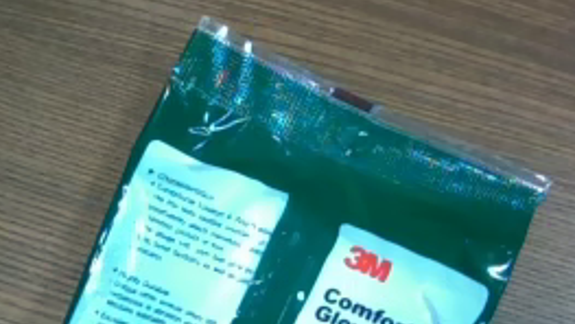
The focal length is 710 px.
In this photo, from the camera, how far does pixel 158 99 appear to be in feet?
0.823

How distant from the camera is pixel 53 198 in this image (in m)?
0.242

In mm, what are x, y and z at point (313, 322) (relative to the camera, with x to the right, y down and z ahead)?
(8, 54, 249)

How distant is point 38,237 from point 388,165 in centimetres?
12.6

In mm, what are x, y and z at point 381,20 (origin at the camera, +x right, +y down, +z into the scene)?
(33, -52, 270)

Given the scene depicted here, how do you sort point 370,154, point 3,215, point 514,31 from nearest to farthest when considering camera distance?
point 3,215
point 370,154
point 514,31

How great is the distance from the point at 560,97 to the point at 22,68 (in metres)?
0.199

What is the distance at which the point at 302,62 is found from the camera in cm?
26.3

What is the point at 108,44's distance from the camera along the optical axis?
24.7 cm

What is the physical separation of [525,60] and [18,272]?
0.201 m

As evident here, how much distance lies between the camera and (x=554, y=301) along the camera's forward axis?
0.934 ft

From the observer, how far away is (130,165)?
24.0 cm

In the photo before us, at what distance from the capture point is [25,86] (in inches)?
9.43

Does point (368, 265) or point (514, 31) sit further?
point (514, 31)

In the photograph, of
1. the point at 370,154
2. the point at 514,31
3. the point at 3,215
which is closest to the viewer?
the point at 3,215

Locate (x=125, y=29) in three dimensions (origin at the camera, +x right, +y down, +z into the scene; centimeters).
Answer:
(-5.8, -4.8, 24.8)

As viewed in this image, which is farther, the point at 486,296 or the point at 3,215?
the point at 486,296

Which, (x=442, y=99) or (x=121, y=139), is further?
(x=442, y=99)

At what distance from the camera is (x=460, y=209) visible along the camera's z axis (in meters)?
0.266

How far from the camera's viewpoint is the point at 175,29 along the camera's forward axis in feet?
0.828

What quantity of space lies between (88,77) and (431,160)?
0.412ft

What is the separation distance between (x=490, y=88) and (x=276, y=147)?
8.7 cm

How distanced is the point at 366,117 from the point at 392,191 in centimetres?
2.7
